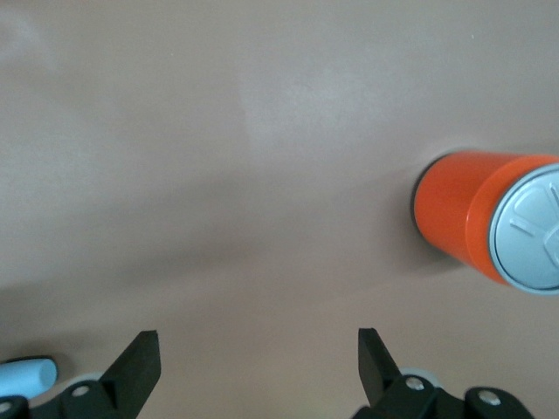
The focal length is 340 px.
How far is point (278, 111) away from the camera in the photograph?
55.8 cm

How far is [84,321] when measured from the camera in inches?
24.65

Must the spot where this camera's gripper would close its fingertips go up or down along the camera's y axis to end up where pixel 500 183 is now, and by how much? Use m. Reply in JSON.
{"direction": "up", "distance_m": 0.093}

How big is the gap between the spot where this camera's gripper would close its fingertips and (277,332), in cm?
51.0

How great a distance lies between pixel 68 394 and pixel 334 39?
56.6cm

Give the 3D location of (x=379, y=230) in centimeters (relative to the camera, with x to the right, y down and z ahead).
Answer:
(17.6, 3.4, 60.7)

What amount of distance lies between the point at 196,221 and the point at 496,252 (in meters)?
0.451

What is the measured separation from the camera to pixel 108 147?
0.562 meters

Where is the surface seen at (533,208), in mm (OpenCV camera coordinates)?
(295, -3, 393)

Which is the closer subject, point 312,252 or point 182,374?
point 312,252

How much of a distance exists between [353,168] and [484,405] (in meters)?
0.510

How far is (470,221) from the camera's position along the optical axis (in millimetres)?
429

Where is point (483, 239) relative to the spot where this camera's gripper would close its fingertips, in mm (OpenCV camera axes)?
(258, -25, 247)

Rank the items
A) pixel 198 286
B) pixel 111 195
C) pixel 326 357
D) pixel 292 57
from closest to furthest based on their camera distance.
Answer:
1. pixel 292 57
2. pixel 111 195
3. pixel 198 286
4. pixel 326 357

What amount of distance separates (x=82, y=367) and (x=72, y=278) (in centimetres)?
18.6

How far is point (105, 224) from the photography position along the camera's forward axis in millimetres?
589

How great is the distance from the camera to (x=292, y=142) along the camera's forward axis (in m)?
0.569

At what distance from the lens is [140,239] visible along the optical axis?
1.958ft

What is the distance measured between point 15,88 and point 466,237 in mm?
715

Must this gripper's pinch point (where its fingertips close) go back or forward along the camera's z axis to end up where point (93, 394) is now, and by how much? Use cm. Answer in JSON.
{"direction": "back", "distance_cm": 6.1}

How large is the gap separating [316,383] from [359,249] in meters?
0.290

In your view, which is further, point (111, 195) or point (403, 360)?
point (403, 360)

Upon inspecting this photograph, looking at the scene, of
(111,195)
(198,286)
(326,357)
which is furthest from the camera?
(326,357)

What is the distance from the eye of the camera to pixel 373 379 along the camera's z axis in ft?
0.418

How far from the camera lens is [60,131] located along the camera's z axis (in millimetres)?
553

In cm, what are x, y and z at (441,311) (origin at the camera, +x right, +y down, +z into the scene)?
(30.7, 19.3, 64.6)
